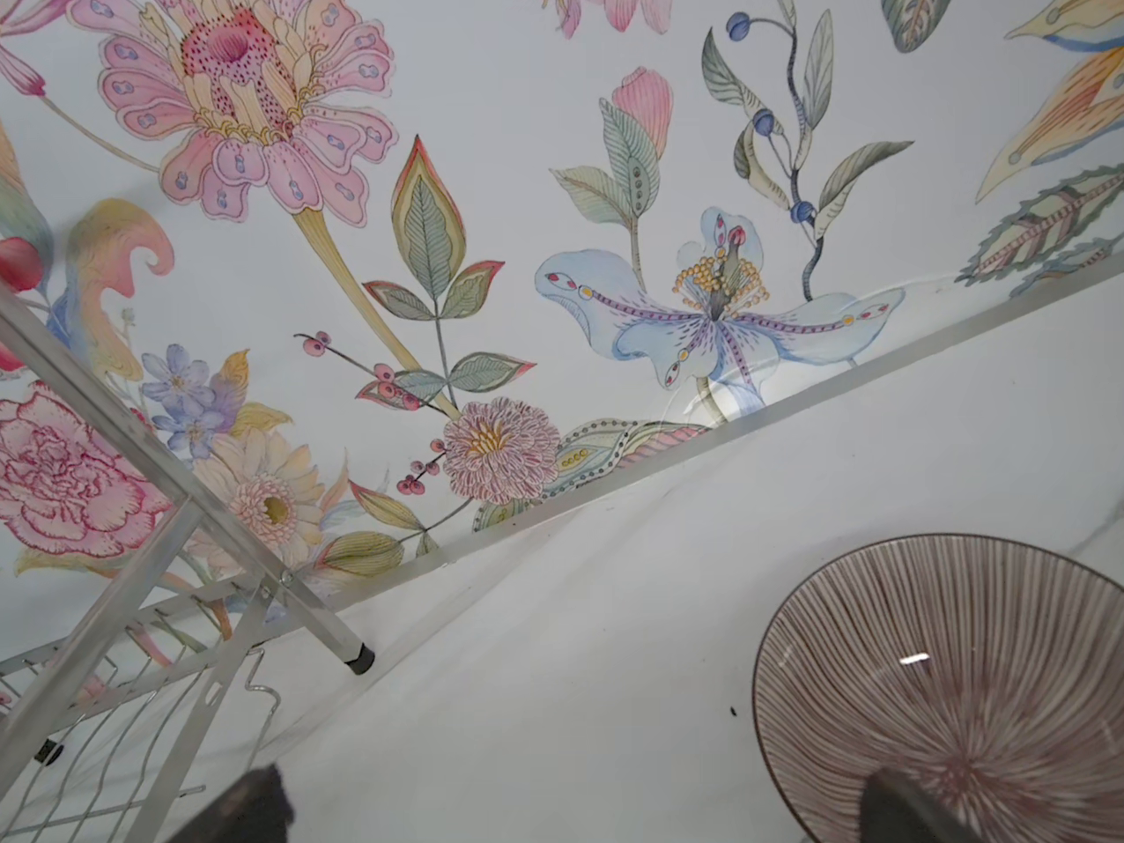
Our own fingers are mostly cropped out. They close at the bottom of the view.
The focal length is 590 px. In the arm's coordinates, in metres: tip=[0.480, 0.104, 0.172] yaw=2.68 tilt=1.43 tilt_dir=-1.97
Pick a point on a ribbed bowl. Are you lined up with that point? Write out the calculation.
Ribbed bowl: at (1059, 722)
Where the gripper would land if it went straight down: below the picture
Gap right in the picture ~ 0.111 m
Gap up in the picture ~ 0.058 m
Picture right, in the arm's axes = (cos(yaw), sin(yaw)) = (cos(2.68), sin(2.68)) = (-0.895, 0.445)
Picture up, in the arm's axes = (-sin(yaw), cos(yaw)) = (-0.445, -0.895)
Move = gap right * picture right + gap up * picture up = 0.111 * (-0.895, 0.445) + 0.058 * (-0.445, -0.895) = (-0.125, -0.003) m
Goal = tip + move = (0.480, 0.104) + (-0.125, -0.003) = (0.355, 0.101) m
Distance to move = sqrt((-0.125)**2 + (-0.003)**2) = 0.125 m
Lined up (within 0.02 m)? 0.125 >= 0.02, so no
